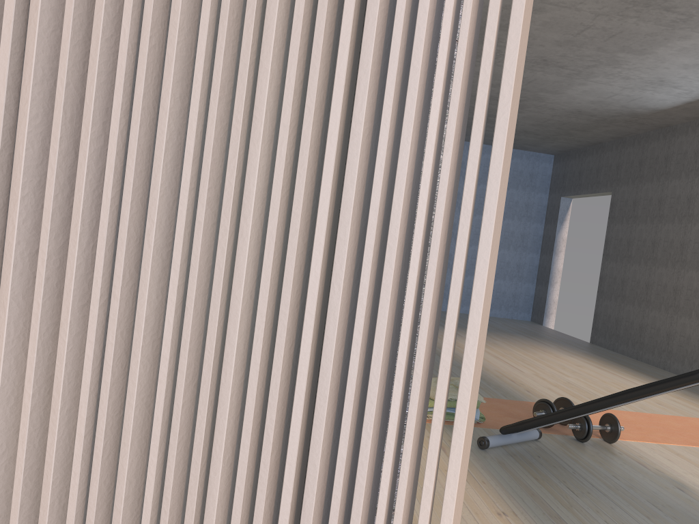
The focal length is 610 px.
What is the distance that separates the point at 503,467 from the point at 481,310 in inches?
95.9

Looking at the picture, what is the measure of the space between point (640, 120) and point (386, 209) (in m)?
7.20

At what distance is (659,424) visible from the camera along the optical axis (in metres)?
4.18

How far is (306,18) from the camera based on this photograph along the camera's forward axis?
0.72m

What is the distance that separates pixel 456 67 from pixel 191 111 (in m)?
0.32

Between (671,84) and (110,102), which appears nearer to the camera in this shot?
(110,102)

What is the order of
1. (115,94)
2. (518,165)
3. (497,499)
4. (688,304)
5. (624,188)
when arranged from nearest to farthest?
(115,94) < (497,499) < (688,304) < (624,188) < (518,165)

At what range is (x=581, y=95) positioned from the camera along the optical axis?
627 cm

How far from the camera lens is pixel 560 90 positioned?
20.3 feet

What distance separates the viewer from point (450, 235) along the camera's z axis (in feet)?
2.59

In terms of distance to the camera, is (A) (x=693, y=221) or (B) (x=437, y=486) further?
(A) (x=693, y=221)

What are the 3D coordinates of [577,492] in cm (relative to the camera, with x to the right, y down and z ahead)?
(103, 104, 273)

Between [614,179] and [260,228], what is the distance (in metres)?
8.29

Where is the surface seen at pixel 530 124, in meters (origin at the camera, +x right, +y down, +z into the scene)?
(2.36, -1.80, 7.92)

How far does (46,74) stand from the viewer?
0.69 metres

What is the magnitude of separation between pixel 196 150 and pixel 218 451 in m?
0.36

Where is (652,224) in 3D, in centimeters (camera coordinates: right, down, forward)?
(359, -45, 717)

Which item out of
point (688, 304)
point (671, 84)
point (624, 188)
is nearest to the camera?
point (671, 84)

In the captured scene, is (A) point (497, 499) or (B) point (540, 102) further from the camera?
(B) point (540, 102)

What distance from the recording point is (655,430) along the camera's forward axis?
3988 mm

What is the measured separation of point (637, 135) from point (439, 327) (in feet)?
11.5

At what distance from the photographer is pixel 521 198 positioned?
992 centimetres

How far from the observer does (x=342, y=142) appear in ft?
2.45
